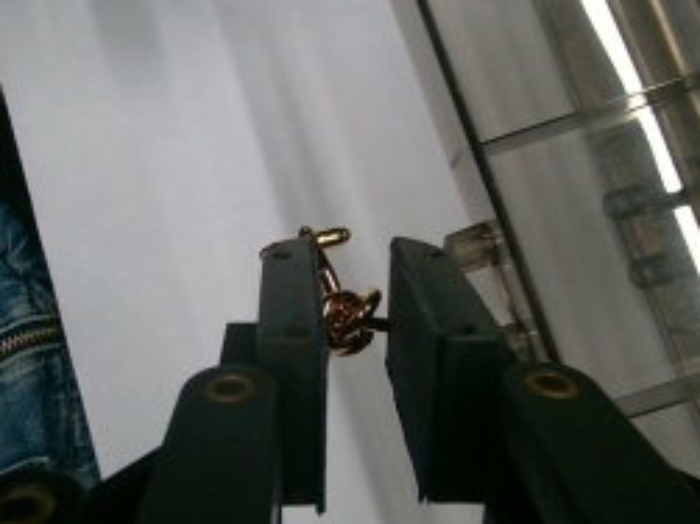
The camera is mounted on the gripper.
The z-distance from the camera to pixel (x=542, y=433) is 63 millimeters.
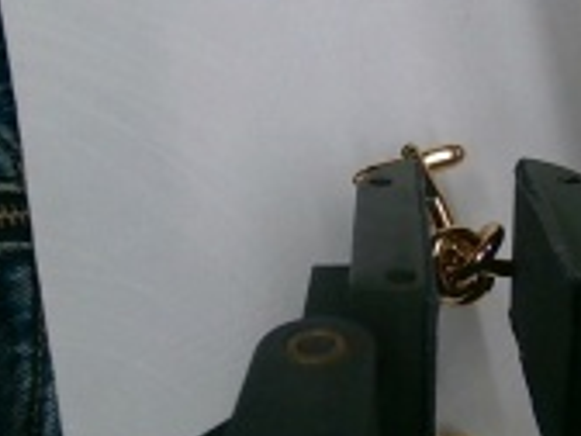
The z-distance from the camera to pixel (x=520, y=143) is 124 millimeters.
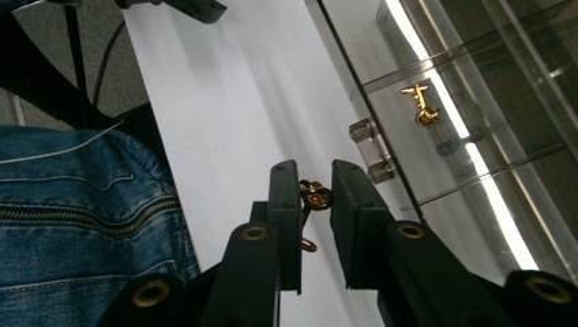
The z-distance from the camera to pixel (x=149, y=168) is 315 millimeters.
